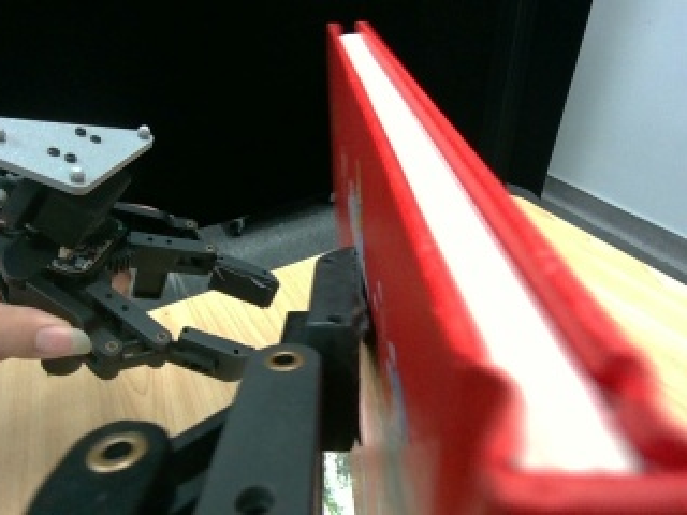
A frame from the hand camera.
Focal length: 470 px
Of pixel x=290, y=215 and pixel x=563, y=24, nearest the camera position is pixel x=563, y=24.
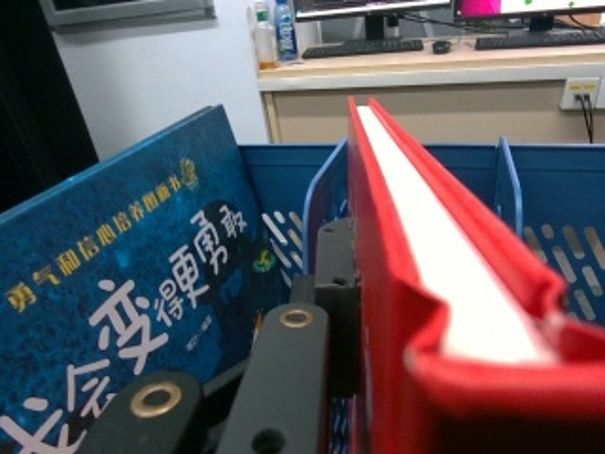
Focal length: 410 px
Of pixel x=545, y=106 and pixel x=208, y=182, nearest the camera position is pixel x=208, y=182.
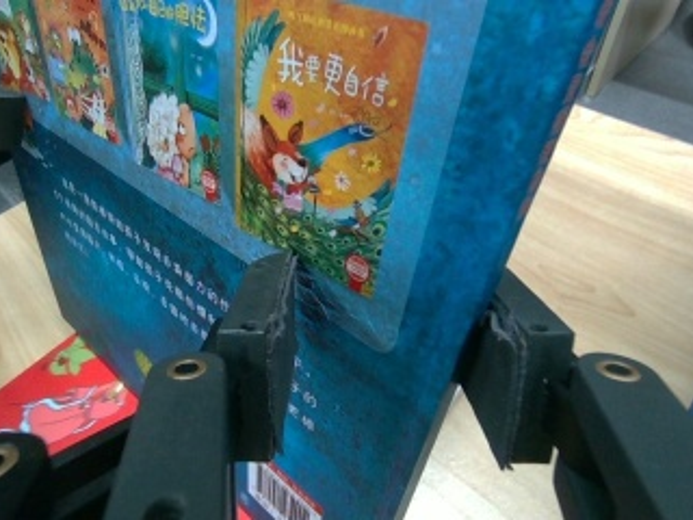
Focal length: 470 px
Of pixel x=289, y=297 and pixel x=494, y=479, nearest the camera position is pixel x=289, y=297.
